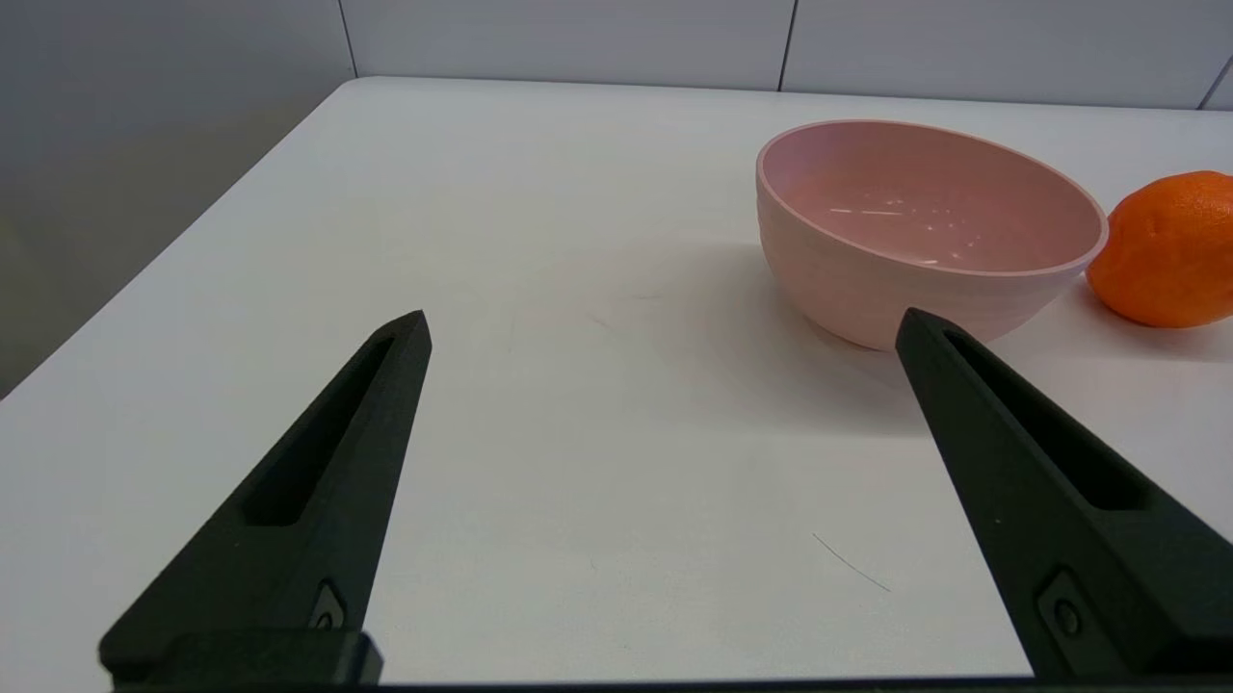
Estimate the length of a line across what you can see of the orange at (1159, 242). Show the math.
Real span: about 7.3 cm
Opposite edges: (1159, 179), (1159, 327)
Span in pixels = 327 - 179 = 148 px
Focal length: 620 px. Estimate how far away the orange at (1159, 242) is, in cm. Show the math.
Distance = focal length * real span / span in pixels = 620 * 7.3 / 148 = 30.6 cm
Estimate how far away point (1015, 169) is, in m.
0.304
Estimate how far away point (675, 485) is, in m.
0.239
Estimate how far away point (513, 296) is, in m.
0.327
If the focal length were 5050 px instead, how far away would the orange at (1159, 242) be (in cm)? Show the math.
Distance = focal length * real span / span in pixels = 5050 * 7.3 / 148 = 249.1 cm
